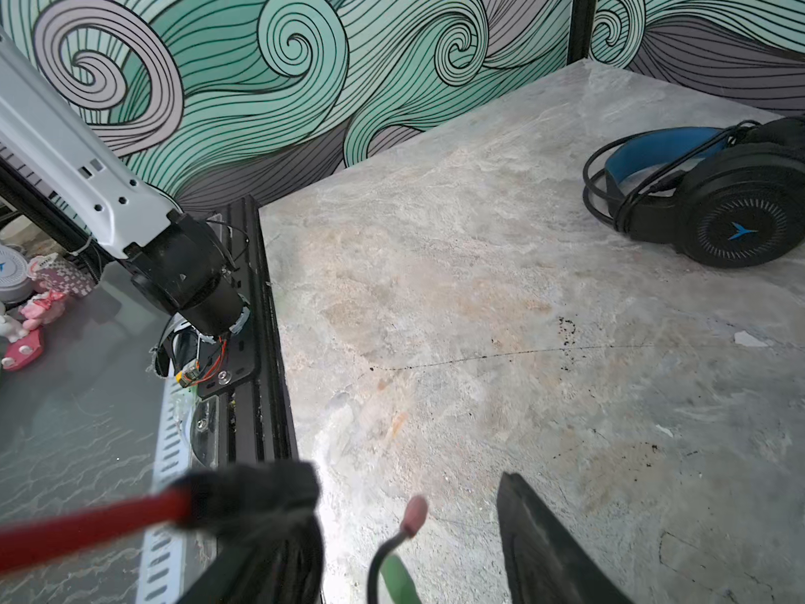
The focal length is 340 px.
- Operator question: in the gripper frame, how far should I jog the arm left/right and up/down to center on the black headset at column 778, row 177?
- 303mm right, 46mm up.
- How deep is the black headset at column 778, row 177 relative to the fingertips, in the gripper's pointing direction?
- About 214mm.
